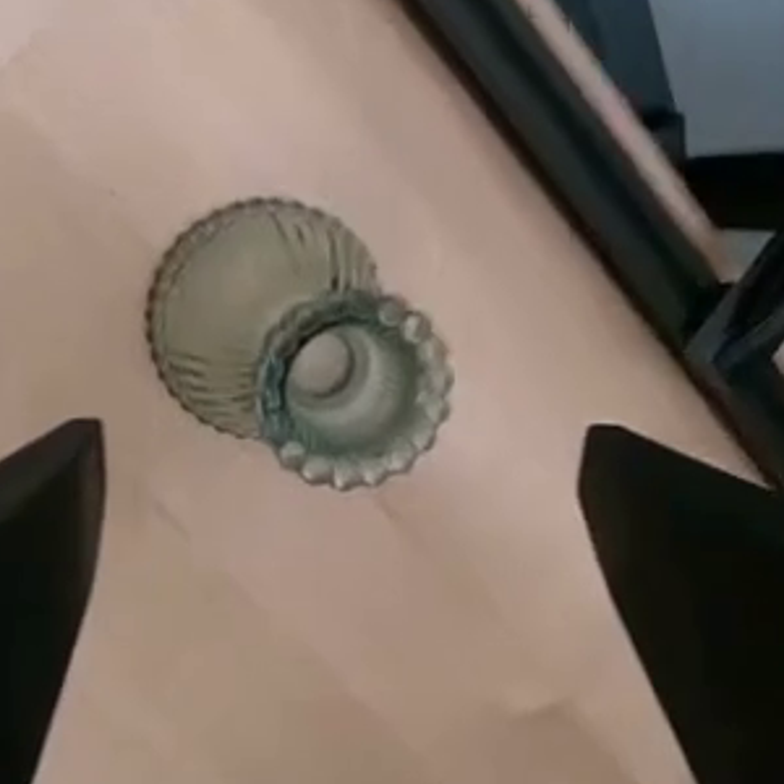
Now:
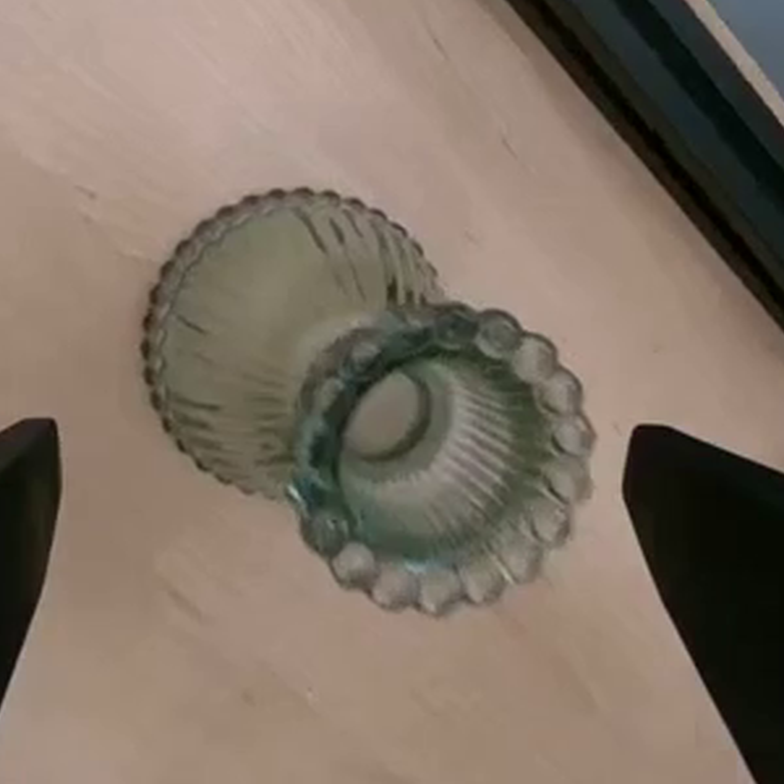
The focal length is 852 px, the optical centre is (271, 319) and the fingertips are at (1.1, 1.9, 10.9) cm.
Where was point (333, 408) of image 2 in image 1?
[281, 352]
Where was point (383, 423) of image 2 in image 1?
[318, 368]
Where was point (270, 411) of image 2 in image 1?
[245, 361]
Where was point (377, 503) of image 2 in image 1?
[311, 421]
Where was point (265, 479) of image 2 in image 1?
[237, 413]
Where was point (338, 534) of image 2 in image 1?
[282, 433]
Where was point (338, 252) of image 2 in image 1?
[298, 249]
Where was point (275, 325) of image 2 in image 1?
[249, 299]
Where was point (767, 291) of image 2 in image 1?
[633, 299]
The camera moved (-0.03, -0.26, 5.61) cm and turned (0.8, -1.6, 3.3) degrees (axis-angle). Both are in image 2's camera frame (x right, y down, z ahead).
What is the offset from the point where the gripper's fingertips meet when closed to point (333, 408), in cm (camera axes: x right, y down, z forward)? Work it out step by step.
Match in image 1: (281, 352)
Lens distortion: small
Corrected for the turn = (281, 352) rotated by (-0.8, 1.6, -3.3) degrees = (307, 363)
Shift in y = 363 − 408 = -45 px
Pixels from centre = 363 − 319 = 44 px
Depth = (focal length × move down − pixels from centre × move ahead) ÷ shift = (852 × (-0.26) − 44 × 5.61) ÷ (-45) = (-221.52 − 246.84) ÷ (-45) = -468.36 ÷ (-45) = 10.4 cm
Right of the camera = (x − centre x) × depth ÷ focal length = (333 − 271) × 10.4 ÷ 852 = 0.8 cm
Down from the camera = (y − centre y) × depth ÷ focal length = (408 − 319) × 10.4 ÷ 852 = 1.1 cm
Offset = (right, down, depth) − fingertips = (0.8, 1.1, 10.4) − (1.1, 1.9, 10.9) = (-0.3, -0.8, -0.5) cm
Would closing now pinch that exact spot? yes
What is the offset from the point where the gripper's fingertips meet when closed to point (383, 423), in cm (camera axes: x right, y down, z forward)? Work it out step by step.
Match in image 1: (318, 368)
Lens distortion: small
Corrected for the turn = (318, 368) rotated by (-0.8, 1.6, -3.3) degrees = (345, 377)
Shift in y = 377 − 423 = -46 px
Pixels from centre = 377 − 319 = 58 px
Depth = (focal length × move down − pixels from centre × move ahead) ÷ shift = (852 × (-0.26) − 58 × 5.61) ÷ (-46) = (-221.52 − 325.38) ÷ (-46) = -546.9 ÷ (-46) = 11.9 cm
Right of the camera = (x − centre x) × depth ÷ focal length = (383 − 271) × 11.9 ÷ 852 = 1.6 cm
Down from the camera = (y − centre y) × depth ÷ focal length = (423 − 319) × 11.9 ÷ 852 = 1.5 cm
Offset = (right, down, depth) − fingertips = (1.6, 1.5, 11.9) − (1.1, 1.9, 10.9) = (0.5, -0.4, 1.0) cm
Would closing now pinch that exact spot? maybe
